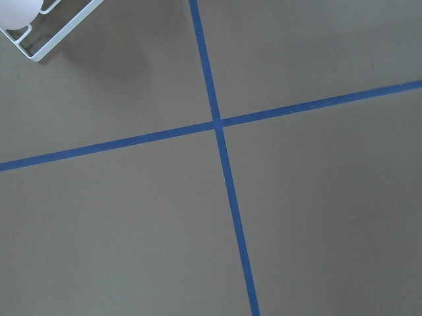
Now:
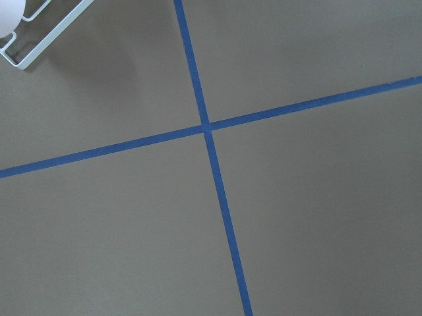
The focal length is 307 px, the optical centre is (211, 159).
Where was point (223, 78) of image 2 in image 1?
[235, 75]
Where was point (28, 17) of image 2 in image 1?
[44, 10]
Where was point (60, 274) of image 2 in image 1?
[68, 268]
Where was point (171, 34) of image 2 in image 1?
[184, 31]
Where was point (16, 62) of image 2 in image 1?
[30, 55]
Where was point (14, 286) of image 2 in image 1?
[20, 278]
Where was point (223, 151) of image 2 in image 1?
[233, 147]
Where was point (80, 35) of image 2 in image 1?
[94, 30]
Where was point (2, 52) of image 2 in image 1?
[16, 44]
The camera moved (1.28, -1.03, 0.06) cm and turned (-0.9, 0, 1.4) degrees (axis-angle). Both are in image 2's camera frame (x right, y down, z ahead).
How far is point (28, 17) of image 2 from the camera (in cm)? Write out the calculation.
Same point in image 1: (44, 10)
Lens distortion: small
Corrected for the turn = (44, 10) rotated by (0.9, 0, -1.4) degrees = (39, 8)
Shift in x = 39 - 28 = 11 px
Pixels from centre = 39 - 211 = -172 px
Depth = (focal length * move right - pixels from centre * move ahead) / shift = (307 * 1.28 - (-172) * 0.06) / 11 = (392.96 - (-10.32)) / 11 = 403.28 / 11 = 36.7 cm
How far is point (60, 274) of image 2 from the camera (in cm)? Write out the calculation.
Same point in image 1: (68, 268)
Lens distortion: small
Corrected for the turn = (68, 268) rotated by (0.9, 0, -1.4) degrees = (71, 266)
Shift in x = 71 - 60 = 11 px
Pixels from centre = 71 - 211 = -140 px
Depth = (focal length * move right - pixels from centre * move ahead) / shift = (307 * 1.28 - (-140) * 0.06) / 11 = (392.96 - (-8.4)) / 11 = 401.36 / 11 = 36.5 cm
